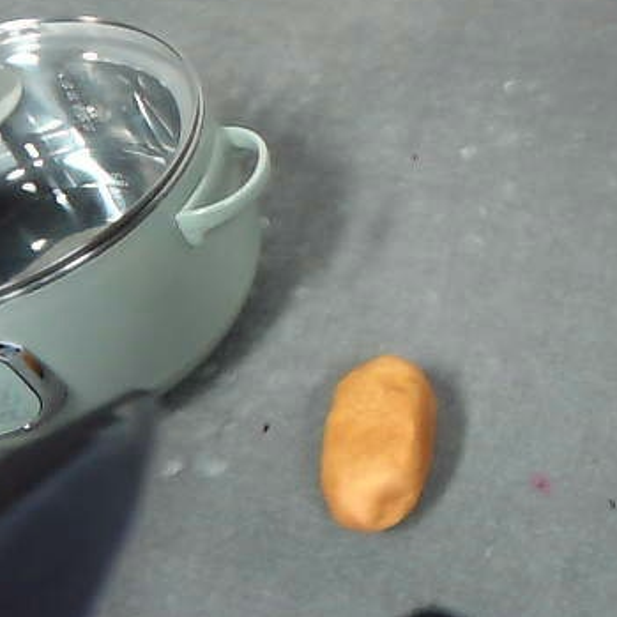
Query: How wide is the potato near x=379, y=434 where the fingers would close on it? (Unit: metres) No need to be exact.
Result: 0.05 m
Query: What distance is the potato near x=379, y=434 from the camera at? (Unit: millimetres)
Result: 386 mm
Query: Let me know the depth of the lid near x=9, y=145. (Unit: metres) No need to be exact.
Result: 0.51 m
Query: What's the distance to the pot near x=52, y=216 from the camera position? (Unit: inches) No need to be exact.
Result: 21 in
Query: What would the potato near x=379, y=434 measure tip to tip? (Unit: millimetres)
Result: 87 mm
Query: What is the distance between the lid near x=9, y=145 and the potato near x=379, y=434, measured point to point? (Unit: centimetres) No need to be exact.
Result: 31 cm
